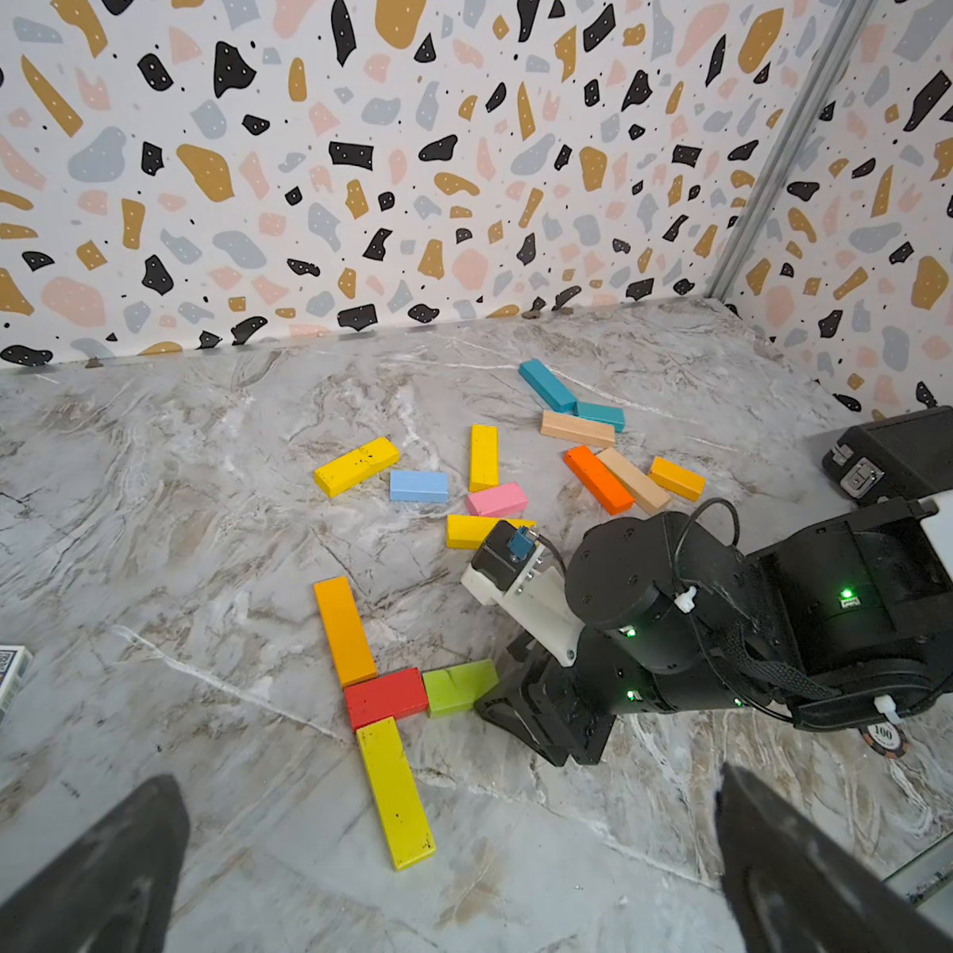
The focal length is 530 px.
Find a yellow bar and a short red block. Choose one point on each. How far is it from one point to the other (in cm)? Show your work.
Yellow bar: at (486, 434), depth ≈ 60.9 cm
Short red block: at (391, 696), depth ≈ 41.1 cm
Difference across the image ≈ 22.7 cm
Depth difference = 60.9 - 41.1 = 19.8 cm
Distance = √(difference across the image² + depth difference²) = √(22.7² + 19.8²) = 30.1 cm
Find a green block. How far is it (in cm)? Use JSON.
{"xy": [454, 686], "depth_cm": 42.3}
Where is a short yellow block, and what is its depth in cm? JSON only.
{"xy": [672, 474], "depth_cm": 60.9}
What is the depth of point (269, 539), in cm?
50.3
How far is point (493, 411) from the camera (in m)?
0.660
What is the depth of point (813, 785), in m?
0.422
